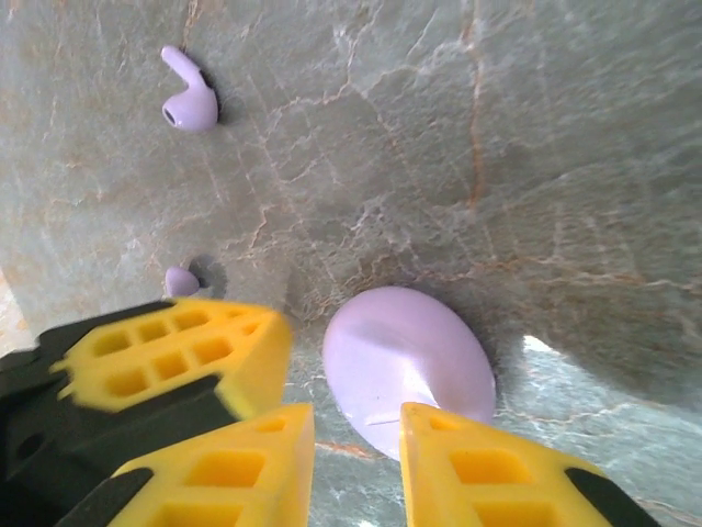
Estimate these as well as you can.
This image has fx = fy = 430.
Q: If you measured from the camera, would the spot at pixel (632,395) or the spot at pixel (364,493) be closer?
Options: the spot at pixel (632,395) | the spot at pixel (364,493)
A: the spot at pixel (632,395)
Q: Am I right that the spot at pixel (202,426) is closer to the camera than the spot at pixel (201,123), or not?
Options: No | Yes
A: Yes
Q: Okay, how far behind the spot at pixel (576,56) does the case at (408,357) sit?
A: 2.4 cm
Q: What's the camera depth reading for the spot at pixel (125,452)?
Options: 14.0 cm | 9.9 cm
A: 9.9 cm
Q: Depth reading at the spot at pixel (623,181)?
Options: 7.7 cm | 13.4 cm | 23.4 cm | 40.9 cm
A: 7.7 cm
Q: I'd like to know the distance between the case at (408,357) and the spot at pixel (576,56).
Options: 6.8 cm | 4.6 cm
A: 6.8 cm
Q: How far is the spot at pixel (125,452) located from the spot at pixel (364,493)?
Options: 6.1 cm | 10.4 cm
A: 10.4 cm
